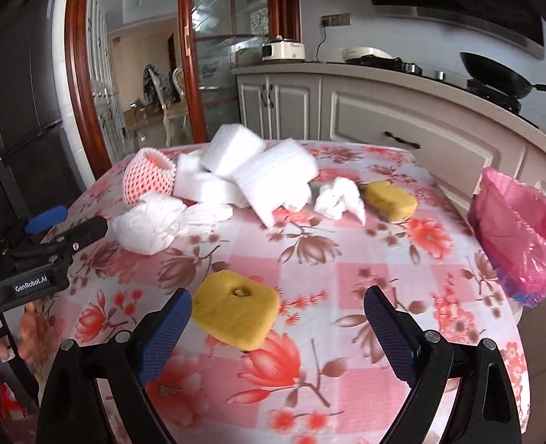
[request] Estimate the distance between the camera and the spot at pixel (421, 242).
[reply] about 23.7 cm
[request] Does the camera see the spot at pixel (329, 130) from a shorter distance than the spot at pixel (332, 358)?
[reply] nope
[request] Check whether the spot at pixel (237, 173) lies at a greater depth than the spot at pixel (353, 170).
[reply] nope
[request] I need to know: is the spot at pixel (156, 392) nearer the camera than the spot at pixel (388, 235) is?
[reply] yep
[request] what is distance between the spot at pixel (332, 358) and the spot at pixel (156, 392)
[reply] about 14.9 cm
